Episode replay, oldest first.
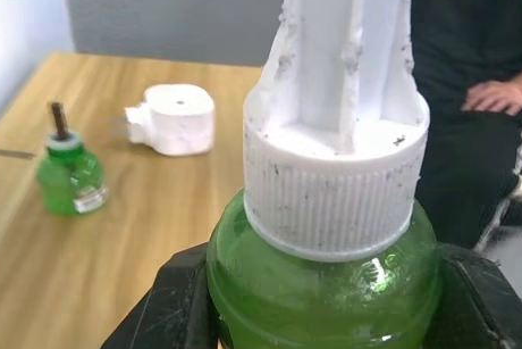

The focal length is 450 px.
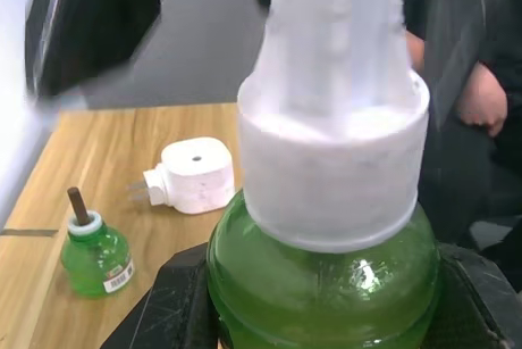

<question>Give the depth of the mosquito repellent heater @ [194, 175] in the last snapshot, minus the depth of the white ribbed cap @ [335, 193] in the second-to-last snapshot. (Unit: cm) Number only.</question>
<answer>30.3</answer>
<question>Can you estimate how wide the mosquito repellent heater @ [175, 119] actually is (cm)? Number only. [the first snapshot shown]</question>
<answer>7.6</answer>
